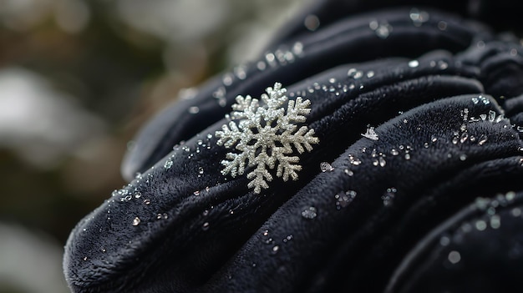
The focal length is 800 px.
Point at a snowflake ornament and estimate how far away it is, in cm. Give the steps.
Location: (266, 137)
Edges: (235, 176), (297, 97)
Size in pixels = sqrt((297 - 235)**2 + (176 - 97)**2) = 100 px
Real size ~ 2.3 cm
Depth = focal length * real size / size in pixels = 800 * 2.3 / 100 = 18.4 cm
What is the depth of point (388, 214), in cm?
16.5
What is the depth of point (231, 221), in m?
0.174
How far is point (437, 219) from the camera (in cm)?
16.5
